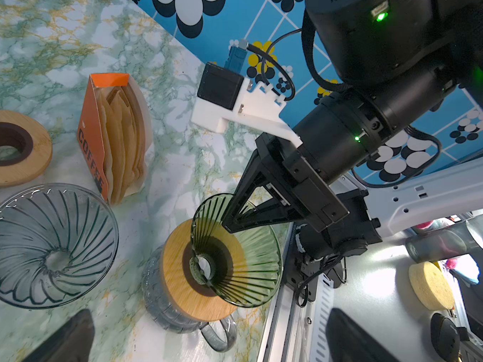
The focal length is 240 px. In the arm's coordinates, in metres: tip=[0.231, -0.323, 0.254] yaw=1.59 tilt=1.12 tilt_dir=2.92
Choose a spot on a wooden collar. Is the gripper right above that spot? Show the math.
Wooden collar: pixel (179, 271)
Spot straight below the gripper: (113, 344)
Error right in the image ≈ 0.035 m
Error up in the image ≈ 0.054 m
Image right, in the arm's axes = (cos(yaw), sin(yaw)) = (cos(1.59), sin(1.59)) = (-0.019, 1.000)
Image up, in the arm's axes = (-sin(yaw), cos(yaw)) = (-1.000, -0.019)
Move = error right × image right + error up × image up = 0.035 × (-0.019, 1.000) + 0.054 × (-1.000, -0.019) = (-0.055, 0.034) m
New position = tip + move = (0.231, -0.323) + (-0.055, 0.034) = (0.176, -0.289) m
Distance to move = √((-0.055)² + 0.034²) = 0.065 m
Lined up (within 0.02 m)? 0.065 ≥ 0.02, so no
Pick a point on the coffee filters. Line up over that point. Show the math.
Coffee filters: pixel (122, 133)
Spot straight below the gripper: (113, 344)
Error right in the image ≈ -0.046 m, ignoring height (the point only appears right of the landing spot because of the viewpoint)
Error up in the image ≈ 0.215 m
Image right, in the arm's axes = (cos(yaw), sin(yaw)) = (cos(1.59), sin(1.59)) = (-0.019, 1.000)
Image up, in the arm's axes = (-sin(yaw), cos(yaw)) = (-1.000, -0.019)
Move = error right × image right + error up × image up = -0.046 × (-0.019, 1.000) + 0.215 × (-1.000, -0.019) = (-0.214, -0.050) m
New position = tip + move = (0.231, -0.323) + (-0.214, -0.050) = (0.017, -0.373) m
Distance to move = √((-0.214)² + (-0.050)²) = 0.220 m
Lined up already (within 0.02 m)? 0.220 ≥ 0.02, so no
